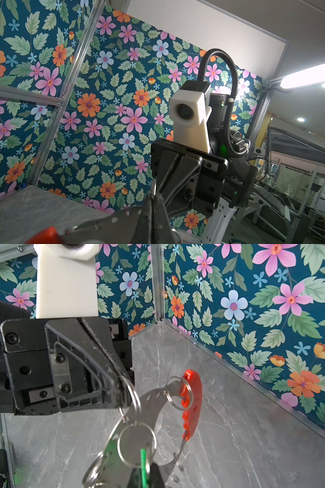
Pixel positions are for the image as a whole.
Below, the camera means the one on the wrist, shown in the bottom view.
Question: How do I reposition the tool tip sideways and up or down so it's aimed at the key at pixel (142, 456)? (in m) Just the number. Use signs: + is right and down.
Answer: 0.000, -0.011

